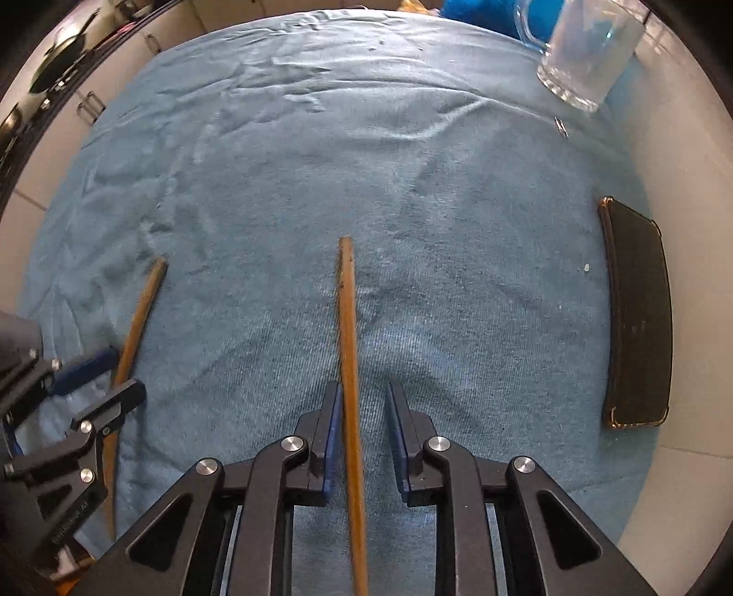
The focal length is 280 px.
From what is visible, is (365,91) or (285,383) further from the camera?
(365,91)

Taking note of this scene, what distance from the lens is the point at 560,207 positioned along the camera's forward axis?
0.460 ft

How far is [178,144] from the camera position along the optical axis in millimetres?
162

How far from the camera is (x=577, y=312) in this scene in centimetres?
12.9

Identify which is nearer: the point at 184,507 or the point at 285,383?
the point at 184,507

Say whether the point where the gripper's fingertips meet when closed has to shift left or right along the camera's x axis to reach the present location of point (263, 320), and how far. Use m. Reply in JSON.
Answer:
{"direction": "left", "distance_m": 0.050}

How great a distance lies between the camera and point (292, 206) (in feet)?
0.476

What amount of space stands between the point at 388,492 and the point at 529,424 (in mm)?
81

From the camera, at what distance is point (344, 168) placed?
5.83 inches

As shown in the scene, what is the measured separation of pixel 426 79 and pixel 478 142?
0.081m

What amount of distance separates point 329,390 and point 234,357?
56mm

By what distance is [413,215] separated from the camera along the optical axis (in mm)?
142

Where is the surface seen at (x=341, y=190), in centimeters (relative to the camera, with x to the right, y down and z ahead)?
(-1.1, -7.1, 14.6)

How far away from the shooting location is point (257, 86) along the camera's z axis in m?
0.169

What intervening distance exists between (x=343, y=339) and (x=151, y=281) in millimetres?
126

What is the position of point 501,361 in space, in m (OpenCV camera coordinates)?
(0.070, 0.022, 0.127)

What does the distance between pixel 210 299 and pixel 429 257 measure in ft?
0.391

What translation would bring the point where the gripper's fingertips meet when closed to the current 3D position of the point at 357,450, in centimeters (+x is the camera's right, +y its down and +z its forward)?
(-0.3, 2.6, -0.9)

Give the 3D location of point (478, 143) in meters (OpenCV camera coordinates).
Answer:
(0.077, -0.115, 0.149)

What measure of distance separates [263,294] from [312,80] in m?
0.183

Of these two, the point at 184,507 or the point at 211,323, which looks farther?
the point at 211,323

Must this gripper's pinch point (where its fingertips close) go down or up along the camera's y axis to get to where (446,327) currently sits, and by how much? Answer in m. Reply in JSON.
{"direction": "up", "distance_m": 0.032}

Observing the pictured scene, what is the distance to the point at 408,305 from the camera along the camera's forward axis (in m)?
0.134

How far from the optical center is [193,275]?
14.1 cm

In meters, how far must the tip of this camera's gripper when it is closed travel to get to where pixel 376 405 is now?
0.008

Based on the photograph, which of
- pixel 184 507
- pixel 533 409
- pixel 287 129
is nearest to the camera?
pixel 184 507

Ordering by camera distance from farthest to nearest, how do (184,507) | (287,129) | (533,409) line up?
(287,129), (533,409), (184,507)
